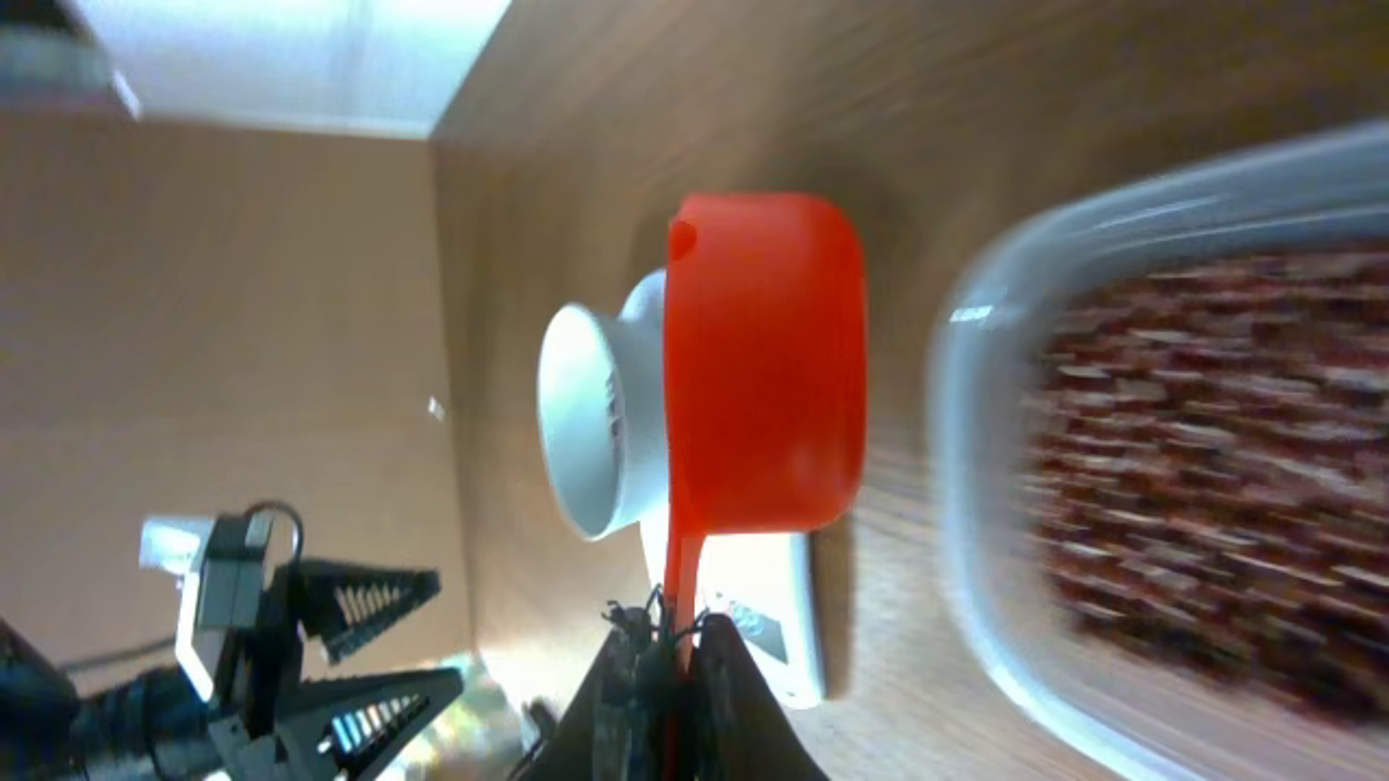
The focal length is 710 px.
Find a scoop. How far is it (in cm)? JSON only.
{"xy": [765, 274], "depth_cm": 9.2}
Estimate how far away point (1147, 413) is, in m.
0.154
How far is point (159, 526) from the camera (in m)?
0.334
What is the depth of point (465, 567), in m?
1.123
